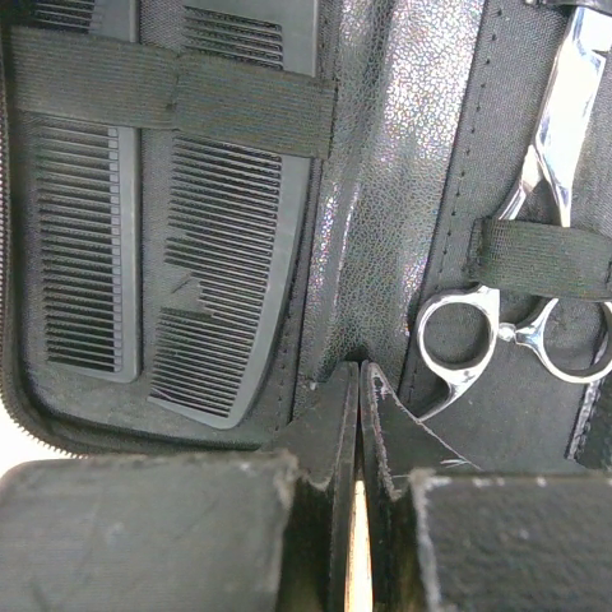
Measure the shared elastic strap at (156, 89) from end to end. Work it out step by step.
Physical size ≈ 7.7 cm
Opposite edges: (12, 65), (332, 118)
Size in the image = √((332 − 12)² + (118 − 65)²) = 324 px
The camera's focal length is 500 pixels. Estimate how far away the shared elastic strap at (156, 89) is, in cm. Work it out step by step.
Depth = focal length × physical size / size in the image = 500 × 7.7 / 324 = 11.9 cm
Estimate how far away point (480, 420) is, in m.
0.153
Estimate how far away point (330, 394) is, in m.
0.114
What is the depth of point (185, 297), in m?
0.144
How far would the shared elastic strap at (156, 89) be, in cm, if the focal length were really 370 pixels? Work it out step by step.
Depth = focal length × physical size / size in the image = 370 × 7.7 / 324 = 8.8 cm
